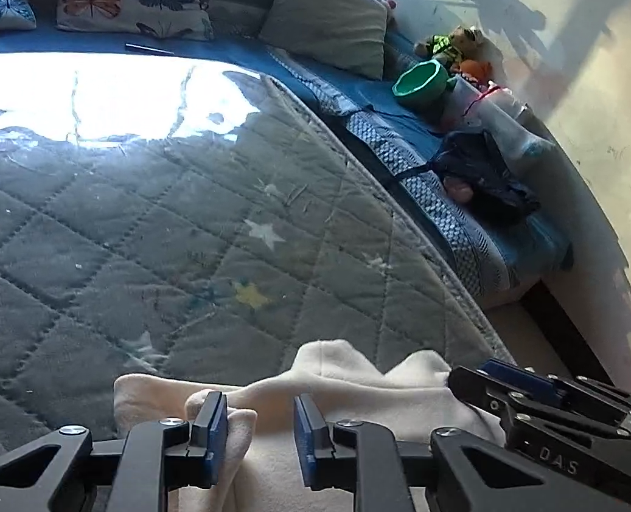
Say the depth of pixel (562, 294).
From the lens, pixel (562, 294) is about 169.6 cm away.
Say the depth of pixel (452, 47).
From the lens, pixel (452, 47) is about 189.0 cm away.
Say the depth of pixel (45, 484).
From the lens, pixel (45, 484) is about 6.1 cm away.
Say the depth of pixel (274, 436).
From the lens, pixel (274, 436) is about 17.6 cm away.
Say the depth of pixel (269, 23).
From the lens, pixel (269, 23) is about 174.9 cm away.
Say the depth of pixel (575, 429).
From the lens, pixel (575, 429) is about 17.4 cm away.
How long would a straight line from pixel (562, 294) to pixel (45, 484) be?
Taking depth into account, pixel (562, 294) and pixel (45, 484) are 196.3 cm apart.
